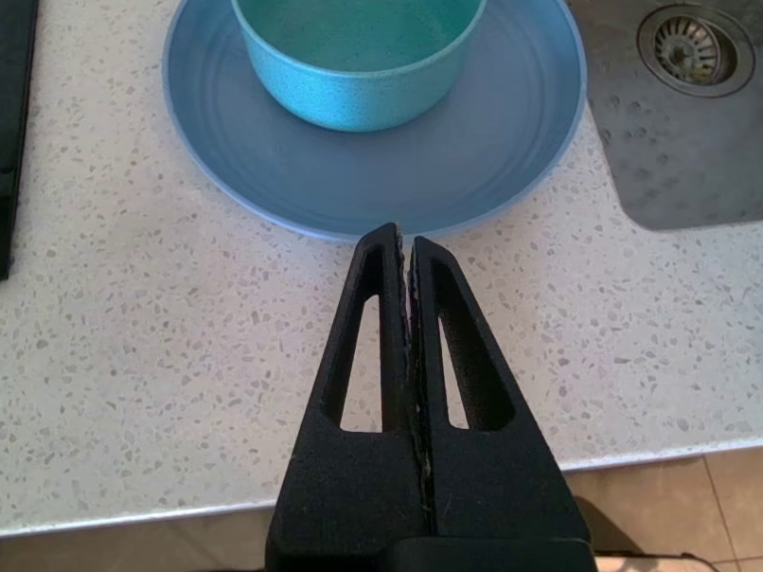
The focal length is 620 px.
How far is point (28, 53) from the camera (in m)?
0.326
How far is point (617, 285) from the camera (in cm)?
29.4
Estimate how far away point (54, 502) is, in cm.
25.1
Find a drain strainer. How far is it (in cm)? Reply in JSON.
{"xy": [693, 42], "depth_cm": 34.5}
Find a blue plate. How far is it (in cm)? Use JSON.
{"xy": [428, 174], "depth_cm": 29.7}
